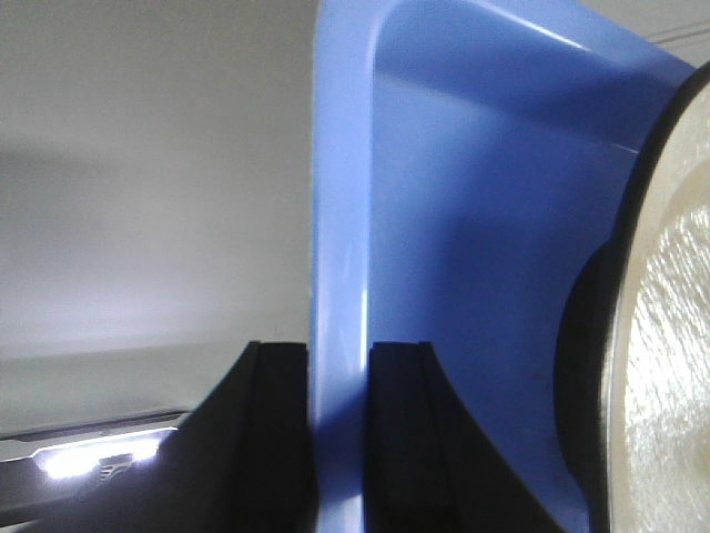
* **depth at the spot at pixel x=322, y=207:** 102 mm.
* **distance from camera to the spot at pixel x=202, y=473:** 67 mm.
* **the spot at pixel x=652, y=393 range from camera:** 177 mm.
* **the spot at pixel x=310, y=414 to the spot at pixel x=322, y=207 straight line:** 37 mm.
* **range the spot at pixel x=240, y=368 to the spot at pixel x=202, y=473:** 27 mm.
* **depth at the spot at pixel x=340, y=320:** 97 mm.
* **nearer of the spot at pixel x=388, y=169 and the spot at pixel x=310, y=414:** The spot at pixel x=310, y=414.
